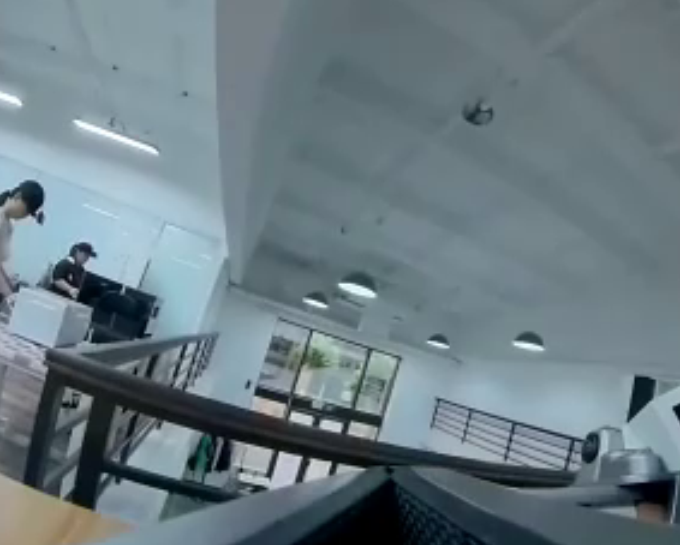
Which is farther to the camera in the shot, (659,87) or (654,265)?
(654,265)

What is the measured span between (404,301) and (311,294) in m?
1.89

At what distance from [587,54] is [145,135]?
5555mm

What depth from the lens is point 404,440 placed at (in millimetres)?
6900

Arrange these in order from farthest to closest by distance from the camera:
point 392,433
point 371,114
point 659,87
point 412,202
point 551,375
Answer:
point 392,433 > point 551,375 > point 412,202 > point 371,114 > point 659,87

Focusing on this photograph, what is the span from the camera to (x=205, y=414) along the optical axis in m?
0.87

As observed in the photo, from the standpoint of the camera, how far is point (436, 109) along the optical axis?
10.162ft

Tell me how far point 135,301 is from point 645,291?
22.191 feet

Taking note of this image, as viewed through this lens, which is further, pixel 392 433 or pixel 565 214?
pixel 392 433

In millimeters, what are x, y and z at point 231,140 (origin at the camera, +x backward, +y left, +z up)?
(-1893, 585, 706)

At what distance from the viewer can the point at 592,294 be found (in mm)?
5201

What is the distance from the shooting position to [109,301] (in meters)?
3.19

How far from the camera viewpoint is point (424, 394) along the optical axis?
23.715 ft

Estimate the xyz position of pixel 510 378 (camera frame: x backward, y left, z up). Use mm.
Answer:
(-6449, -3333, -2084)

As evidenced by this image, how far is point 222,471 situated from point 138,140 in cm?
571.6

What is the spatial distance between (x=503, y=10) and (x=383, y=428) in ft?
22.77

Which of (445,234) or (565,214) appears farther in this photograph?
(445,234)

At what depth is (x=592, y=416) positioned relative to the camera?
4977 millimetres

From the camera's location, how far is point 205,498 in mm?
855

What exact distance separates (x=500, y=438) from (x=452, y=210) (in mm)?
4536

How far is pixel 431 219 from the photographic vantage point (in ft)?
16.77

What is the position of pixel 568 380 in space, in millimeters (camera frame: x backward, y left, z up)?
(-5571, -4081, -1940)

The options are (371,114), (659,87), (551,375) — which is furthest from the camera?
(551,375)
